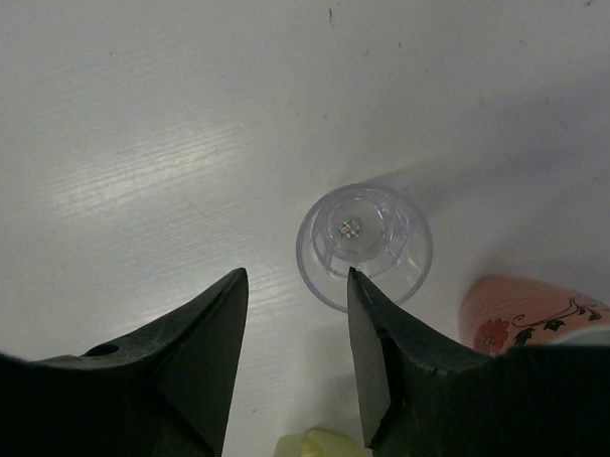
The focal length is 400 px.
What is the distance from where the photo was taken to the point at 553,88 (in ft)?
0.75

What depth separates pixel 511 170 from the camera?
239mm

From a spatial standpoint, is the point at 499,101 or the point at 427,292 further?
the point at 427,292

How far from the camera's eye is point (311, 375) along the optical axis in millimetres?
276

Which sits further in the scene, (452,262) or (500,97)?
(452,262)

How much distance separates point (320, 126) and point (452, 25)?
0.311ft

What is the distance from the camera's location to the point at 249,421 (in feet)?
0.94

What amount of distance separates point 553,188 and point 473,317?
0.10m

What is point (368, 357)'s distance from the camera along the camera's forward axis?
0.09 m

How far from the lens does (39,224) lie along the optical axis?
0.27 metres

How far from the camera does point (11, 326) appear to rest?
0.28m

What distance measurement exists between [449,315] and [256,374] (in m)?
0.14

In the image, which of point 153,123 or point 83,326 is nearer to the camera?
point 153,123

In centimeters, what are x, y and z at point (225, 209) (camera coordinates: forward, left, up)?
(25.6, 5.1, 1.2)

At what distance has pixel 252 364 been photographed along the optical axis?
10.91 inches

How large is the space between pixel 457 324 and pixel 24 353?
0.31 meters

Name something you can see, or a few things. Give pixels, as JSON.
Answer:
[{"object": "clear tumbler", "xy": [364, 244]}]

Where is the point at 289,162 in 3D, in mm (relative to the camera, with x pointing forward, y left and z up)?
(247, 10, 41)
